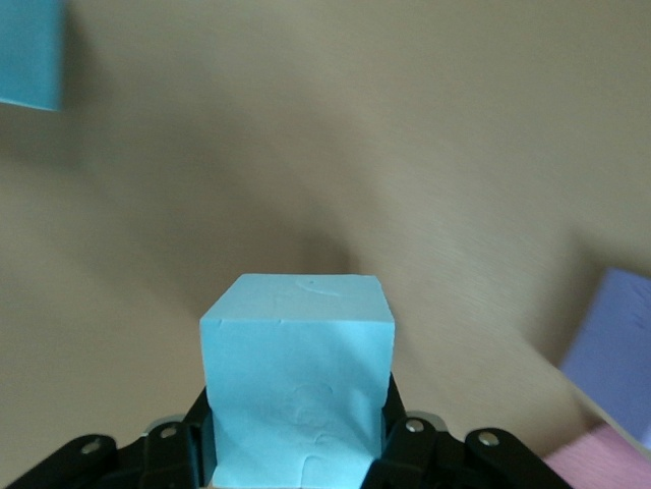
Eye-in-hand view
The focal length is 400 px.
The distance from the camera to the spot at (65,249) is 8.1 in.
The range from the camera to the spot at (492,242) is 7.7 in.
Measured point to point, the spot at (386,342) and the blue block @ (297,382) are 1.2 in apart.
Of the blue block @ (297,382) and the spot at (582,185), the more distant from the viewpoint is the spot at (582,185).
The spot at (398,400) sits 5.2 in from the camera.
